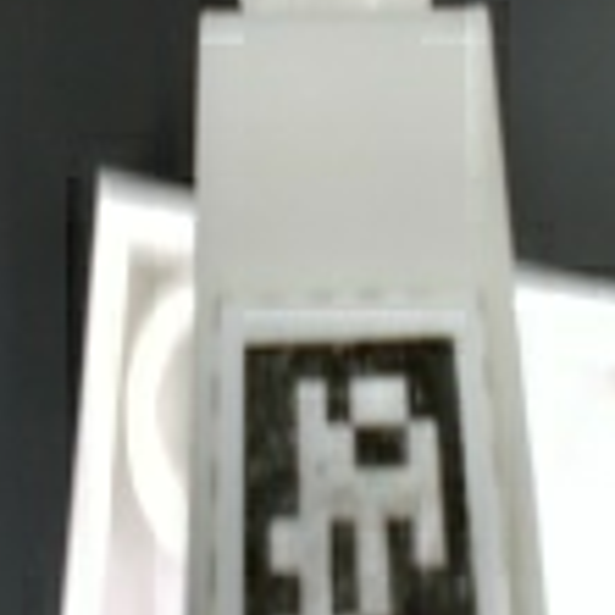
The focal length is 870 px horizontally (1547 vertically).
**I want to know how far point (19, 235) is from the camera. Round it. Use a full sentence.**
Along the camera's viewing axis, point (19, 235) is 21cm out.

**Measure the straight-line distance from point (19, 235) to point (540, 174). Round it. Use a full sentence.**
The real-world distance between point (19, 235) and point (540, 174) is approximately 13cm.

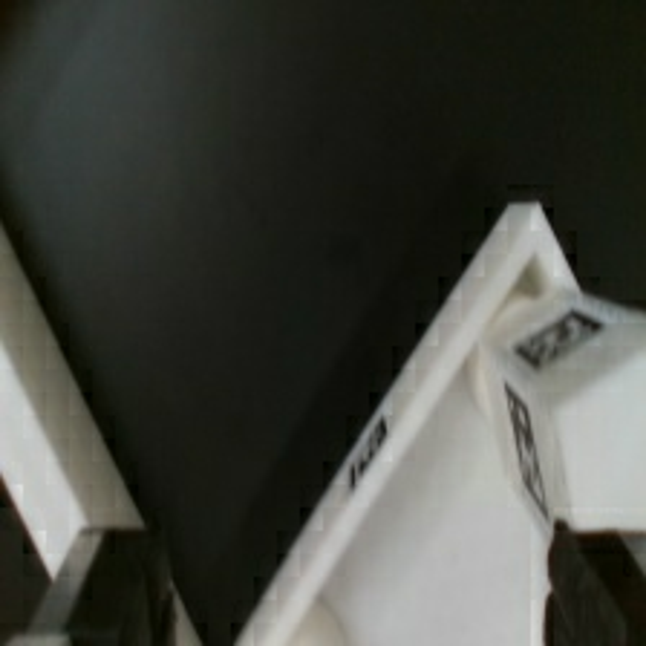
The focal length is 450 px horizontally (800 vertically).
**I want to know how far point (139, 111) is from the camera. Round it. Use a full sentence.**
Along the camera's viewing axis, point (139, 111) is 20cm out.

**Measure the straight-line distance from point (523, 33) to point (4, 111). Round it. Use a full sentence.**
The real-world distance between point (523, 33) and point (4, 111) is approximately 23cm.

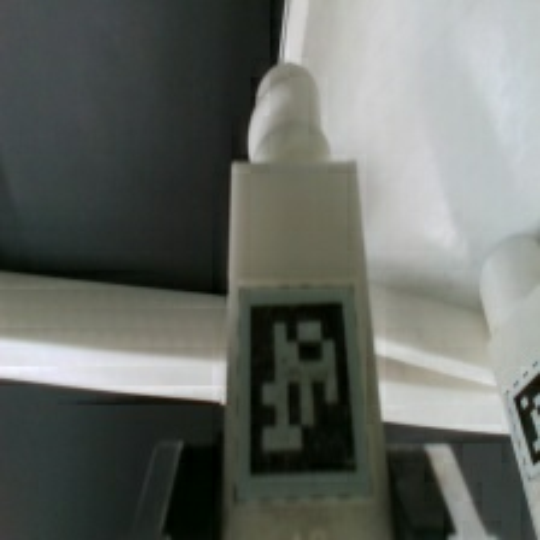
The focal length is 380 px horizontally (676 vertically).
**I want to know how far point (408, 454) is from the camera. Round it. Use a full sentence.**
Along the camera's viewing axis, point (408, 454) is 8cm out.

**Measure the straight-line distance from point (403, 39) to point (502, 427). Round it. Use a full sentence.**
The real-world distance between point (403, 39) and point (502, 427) is approximately 14cm.

